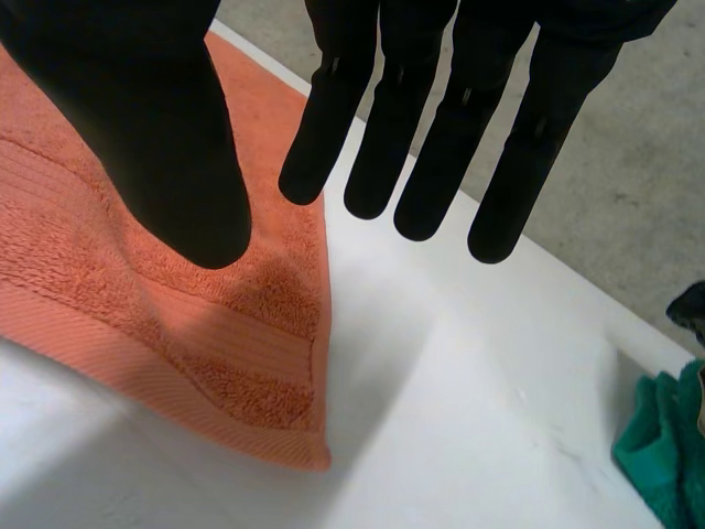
- Please report the distance between the lens and the point at <372, 375>. Reply in plain English.
- Along the camera's viewing axis, the point at <372, 375> is 218 mm out.
- Estimate depth: the point at <647, 303>. Reply in plain English.
- Looking through the camera, the point at <647, 303> is about 567 mm away.
- Am I right that the point at <457, 369> is closer to the camera than the point at <548, 263>, or not? Write 1 for yes and 0 for no.
- 1
- depth from camera for the point at <527, 454>
Reply in plain English.
- The distance from the camera to the point at <527, 454> is 231 mm.
- Check whether the point at <464, 135> lies at a greater depth than the point at <432, 322>. Write 1 for yes and 0 for no.
- 0
- How far is the point at <548, 263> located from the point at <372, 375>? Reply in plain English.
- In the real scene, the point at <548, 263> and the point at <372, 375> are separated by 404 mm, point to point.
